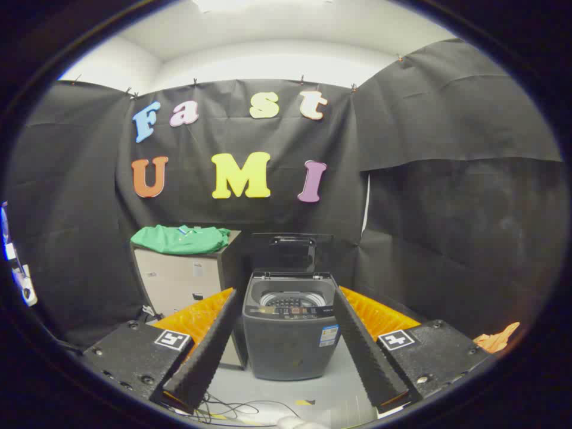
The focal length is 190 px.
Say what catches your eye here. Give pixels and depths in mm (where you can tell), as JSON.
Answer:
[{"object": "dark top-loading washing machine", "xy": [289, 340], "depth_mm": 531}, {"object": "drum", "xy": [292, 298], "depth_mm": 777}, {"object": "green garment", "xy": [181, 239], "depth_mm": 617}, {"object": "orange scrap", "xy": [497, 340]}, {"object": "low cabinet", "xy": [182, 277], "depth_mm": 596}]

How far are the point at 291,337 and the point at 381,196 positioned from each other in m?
0.930

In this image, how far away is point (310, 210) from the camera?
1244 millimetres

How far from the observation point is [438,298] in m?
0.561

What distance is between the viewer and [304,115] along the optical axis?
1.105 metres

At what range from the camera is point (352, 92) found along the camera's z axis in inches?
41.60

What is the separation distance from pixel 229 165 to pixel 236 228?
45.6 cm

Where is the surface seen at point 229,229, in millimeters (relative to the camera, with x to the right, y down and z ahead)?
(-364, 107, 1203)

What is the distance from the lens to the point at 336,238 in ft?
3.993

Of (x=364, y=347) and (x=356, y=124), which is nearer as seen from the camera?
(x=364, y=347)

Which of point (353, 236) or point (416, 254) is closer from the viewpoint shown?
point (416, 254)

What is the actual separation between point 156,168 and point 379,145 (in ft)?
4.665

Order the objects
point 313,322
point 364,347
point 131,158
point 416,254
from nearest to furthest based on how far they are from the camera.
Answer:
point 364,347 → point 313,322 → point 416,254 → point 131,158

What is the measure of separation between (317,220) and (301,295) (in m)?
0.605

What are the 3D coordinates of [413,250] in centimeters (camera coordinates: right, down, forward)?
(61.2, 19.7, 76.0)

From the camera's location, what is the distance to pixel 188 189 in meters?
1.117

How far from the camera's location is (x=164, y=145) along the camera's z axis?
3.429ft

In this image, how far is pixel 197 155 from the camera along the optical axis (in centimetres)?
108.2
